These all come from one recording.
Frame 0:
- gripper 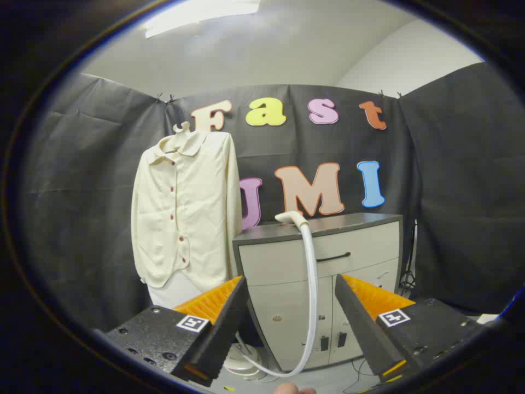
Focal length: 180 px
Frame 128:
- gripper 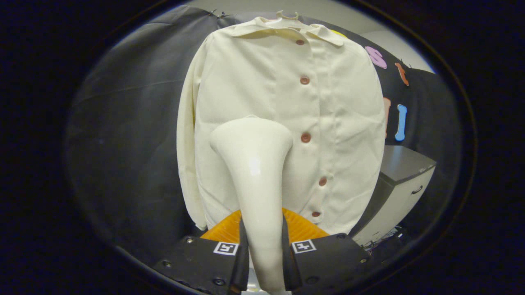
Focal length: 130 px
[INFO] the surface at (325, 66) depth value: 6.2 inches
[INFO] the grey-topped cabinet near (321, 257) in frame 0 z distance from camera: 17.5 inches
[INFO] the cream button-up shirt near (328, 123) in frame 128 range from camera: 7.1 inches
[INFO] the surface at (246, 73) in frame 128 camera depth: 6.6 inches
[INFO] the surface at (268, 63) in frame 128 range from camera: 6.4 inches
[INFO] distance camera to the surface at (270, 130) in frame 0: 37.0 inches
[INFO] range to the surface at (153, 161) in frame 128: 10.6 inches
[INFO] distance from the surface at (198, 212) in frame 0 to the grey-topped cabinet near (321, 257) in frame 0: 15.2 inches
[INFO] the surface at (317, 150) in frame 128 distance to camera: 7.3 inches
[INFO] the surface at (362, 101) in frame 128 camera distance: 6.7 inches
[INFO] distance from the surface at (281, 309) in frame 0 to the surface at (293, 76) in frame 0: 96.1 inches
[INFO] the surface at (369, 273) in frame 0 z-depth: 17.1 inches
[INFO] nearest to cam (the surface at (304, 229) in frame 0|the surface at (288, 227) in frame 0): the surface at (304, 229) in frame 0
